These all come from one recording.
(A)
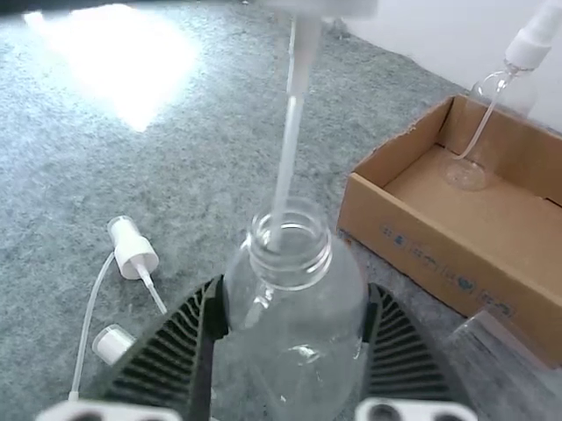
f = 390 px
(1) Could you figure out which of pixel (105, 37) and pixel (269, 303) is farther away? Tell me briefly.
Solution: Pixel (105, 37) is further away.
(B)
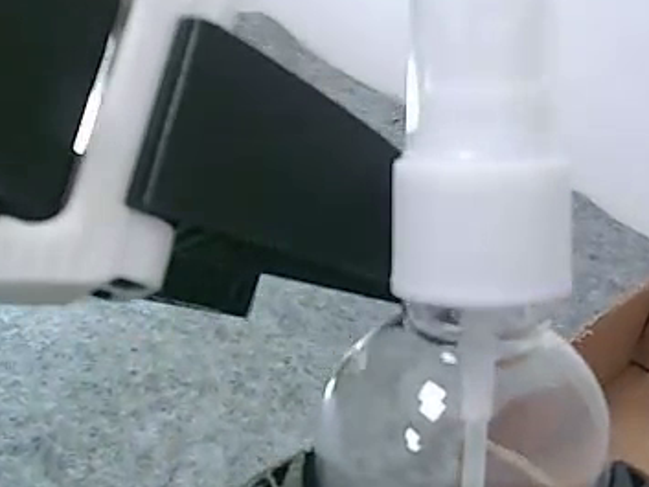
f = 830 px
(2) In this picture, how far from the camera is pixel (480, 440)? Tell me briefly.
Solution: Its depth is about 10.4 centimetres.
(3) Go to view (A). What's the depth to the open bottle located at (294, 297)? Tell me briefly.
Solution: Estimated at 10.4 centimetres.
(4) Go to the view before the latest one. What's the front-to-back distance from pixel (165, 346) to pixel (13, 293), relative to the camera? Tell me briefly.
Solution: Pixel (13, 293) is 13.6 centimetres farther back.
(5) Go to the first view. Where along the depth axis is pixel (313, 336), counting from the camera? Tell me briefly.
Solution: 11.2 centimetres, roughly.
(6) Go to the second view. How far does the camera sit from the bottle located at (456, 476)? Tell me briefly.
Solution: It's roughly 10.5 centimetres from the lens.
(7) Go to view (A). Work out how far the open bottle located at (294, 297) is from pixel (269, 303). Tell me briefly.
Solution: Approximately 0.8 centimetres.
